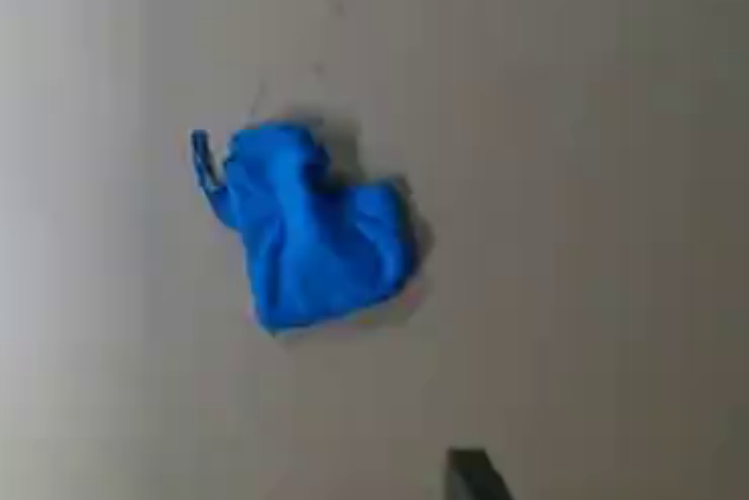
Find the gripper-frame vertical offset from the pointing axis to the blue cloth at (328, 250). Down by 3.5 cm.
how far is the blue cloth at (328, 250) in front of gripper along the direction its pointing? About 37.4 cm.
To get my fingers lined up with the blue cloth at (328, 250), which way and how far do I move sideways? Right by 5.2 cm.
